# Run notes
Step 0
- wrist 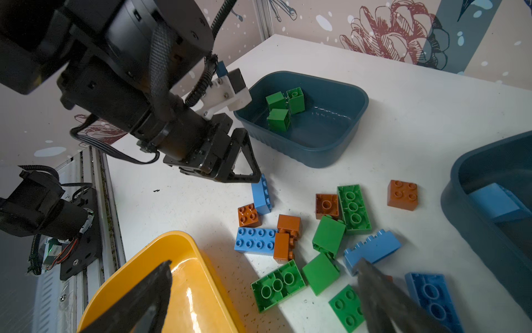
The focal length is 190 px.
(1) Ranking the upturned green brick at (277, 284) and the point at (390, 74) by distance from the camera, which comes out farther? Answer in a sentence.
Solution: The point at (390, 74) is more distant.
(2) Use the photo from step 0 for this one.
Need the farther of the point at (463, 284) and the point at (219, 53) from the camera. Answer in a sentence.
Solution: That's the point at (219, 53).
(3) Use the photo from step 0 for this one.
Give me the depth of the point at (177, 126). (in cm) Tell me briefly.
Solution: About 18.8 cm.
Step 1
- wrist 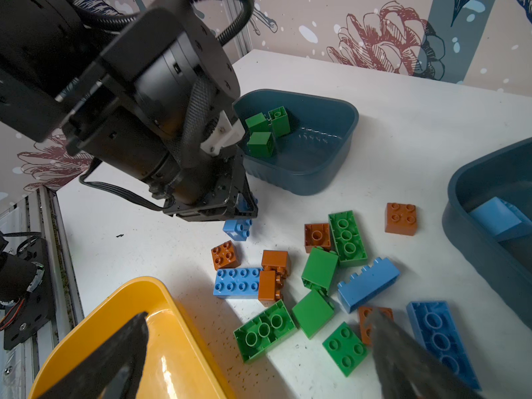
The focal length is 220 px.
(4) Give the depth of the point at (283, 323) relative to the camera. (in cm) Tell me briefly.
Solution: Estimated at 25.0 cm.
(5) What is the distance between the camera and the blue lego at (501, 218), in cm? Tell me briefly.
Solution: Somewhere near 24.0 cm.
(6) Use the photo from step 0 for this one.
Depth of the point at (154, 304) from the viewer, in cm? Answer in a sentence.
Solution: The depth is 8.0 cm.
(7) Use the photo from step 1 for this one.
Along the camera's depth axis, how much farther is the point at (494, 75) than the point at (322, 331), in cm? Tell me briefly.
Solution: Roughly 13.9 cm.
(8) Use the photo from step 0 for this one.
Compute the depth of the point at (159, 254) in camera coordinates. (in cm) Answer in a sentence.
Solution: It's roughly 27.7 cm from the lens.
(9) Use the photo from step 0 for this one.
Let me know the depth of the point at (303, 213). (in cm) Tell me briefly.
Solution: Roughly 30.1 cm.
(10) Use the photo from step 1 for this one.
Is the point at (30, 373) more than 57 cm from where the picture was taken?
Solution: No.
